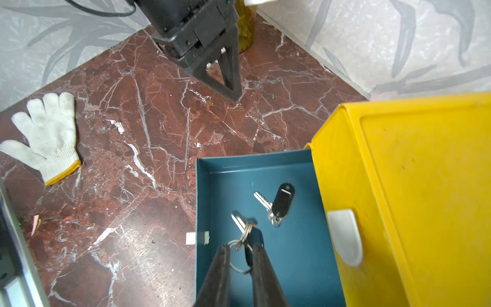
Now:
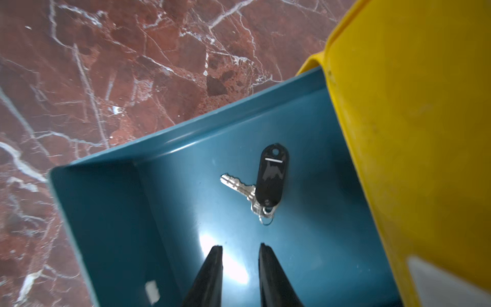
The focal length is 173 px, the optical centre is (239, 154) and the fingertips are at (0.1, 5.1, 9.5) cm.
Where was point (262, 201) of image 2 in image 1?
[275, 213]
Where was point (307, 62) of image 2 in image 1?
[306, 145]
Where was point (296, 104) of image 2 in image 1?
[303, 165]
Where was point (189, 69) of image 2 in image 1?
[245, 134]
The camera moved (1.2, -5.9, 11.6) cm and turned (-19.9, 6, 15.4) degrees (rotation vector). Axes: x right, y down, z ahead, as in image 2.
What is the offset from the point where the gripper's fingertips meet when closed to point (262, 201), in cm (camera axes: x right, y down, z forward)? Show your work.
Match in image 1: (275, 213)
Lens distortion: small
With the camera's turn undone = (275, 213) rotated by (19.9, -6, -15.4) degrees = (261, 142)
Parallax in y = 142 - 201 = -59 px
Pixels from centre = 142 - 154 = -12 px
Depth = (focal length * move down - pixels from centre * move ahead) / parallax = (173 * (-5.9) - (-12) * 11.6) / (-59) = (-1020.7 - (-139.2)) / (-59) = -881.5 / (-59) = 14.9 cm
Right of the camera ~ 2.0 cm
Down from the camera ~ 3.8 cm
From the fingertips = (right, down, depth) - fingertips = (2.0, 3.8, 14.9) - (0.1, 5.1, 9.5) = (1.9, -1.3, 5.4) cm
Would closing now pinch that exact spot? no
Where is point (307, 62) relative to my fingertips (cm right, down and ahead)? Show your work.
Match in image 1: (306, 145)
Lens distortion: small
With the camera's turn undone = (306, 145) rotated by (19.9, -6, -15.4) degrees = (278, 66)
Parallax in x = 278 - 307 = -29 px
Pixels from centre = 278 - 239 = 39 px
Depth = (focal length * move right - pixels from centre * move ahead) / parallax = (173 * 1.2 - 39 * 11.6) / (-29) = (207.6 - 452.4) / (-29) = -244.8 / (-29) = 8.4 cm
Right of the camera ~ 3.3 cm
Down from the camera ~ -4.2 cm
From the fingertips = (right, down, depth) - fingertips = (3.3, -4.2, 8.4) - (0.1, 5.1, 9.5) = (3.2, -9.3, -1.1) cm
Would closing now pinch that exact spot? no
